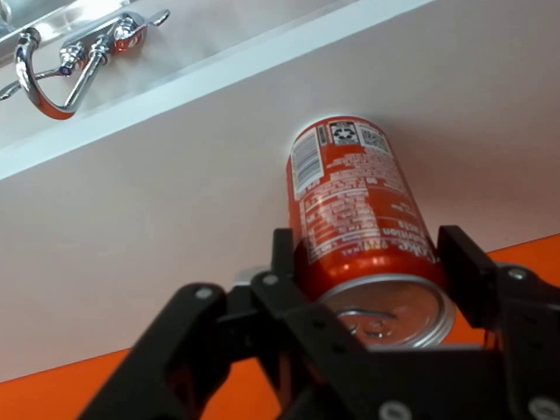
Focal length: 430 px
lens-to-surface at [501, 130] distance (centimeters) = 22
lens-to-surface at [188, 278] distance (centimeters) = 30
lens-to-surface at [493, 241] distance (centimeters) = 29
